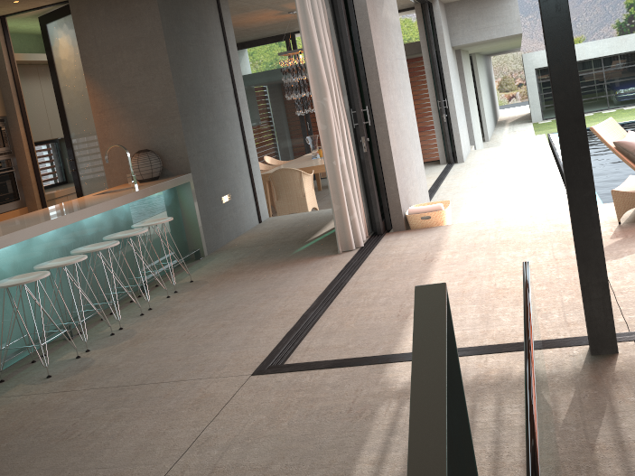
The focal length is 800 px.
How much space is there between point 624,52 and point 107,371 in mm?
29893

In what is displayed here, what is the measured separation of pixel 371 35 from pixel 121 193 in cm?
283

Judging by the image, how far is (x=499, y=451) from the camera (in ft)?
10.0

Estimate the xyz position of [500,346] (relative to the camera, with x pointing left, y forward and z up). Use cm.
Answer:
(-95, 417, -56)

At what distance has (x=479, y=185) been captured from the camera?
1232 centimetres

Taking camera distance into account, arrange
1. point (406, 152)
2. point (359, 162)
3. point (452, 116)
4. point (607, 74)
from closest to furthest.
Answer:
point (359, 162), point (406, 152), point (452, 116), point (607, 74)

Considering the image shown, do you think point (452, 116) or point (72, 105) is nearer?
point (72, 105)

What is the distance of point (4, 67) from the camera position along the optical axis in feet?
28.7

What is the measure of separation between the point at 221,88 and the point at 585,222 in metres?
6.61

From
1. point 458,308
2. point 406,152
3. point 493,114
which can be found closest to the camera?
point 458,308

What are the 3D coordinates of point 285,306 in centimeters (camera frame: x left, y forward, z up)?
(23, 581, -49)

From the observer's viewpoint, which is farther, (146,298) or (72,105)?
(72,105)

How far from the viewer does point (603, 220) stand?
267 inches

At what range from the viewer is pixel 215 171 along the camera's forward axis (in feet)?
29.8

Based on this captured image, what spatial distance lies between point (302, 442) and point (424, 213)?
4.72 meters

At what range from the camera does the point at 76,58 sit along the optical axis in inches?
348

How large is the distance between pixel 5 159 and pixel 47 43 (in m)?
1.48

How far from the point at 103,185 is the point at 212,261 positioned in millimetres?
1851

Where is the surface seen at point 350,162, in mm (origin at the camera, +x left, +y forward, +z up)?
(-319, 7580, 725)

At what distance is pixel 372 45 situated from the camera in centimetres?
772

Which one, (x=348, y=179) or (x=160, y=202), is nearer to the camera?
(x=348, y=179)

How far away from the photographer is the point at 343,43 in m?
7.74

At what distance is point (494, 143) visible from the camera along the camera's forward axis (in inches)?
1005
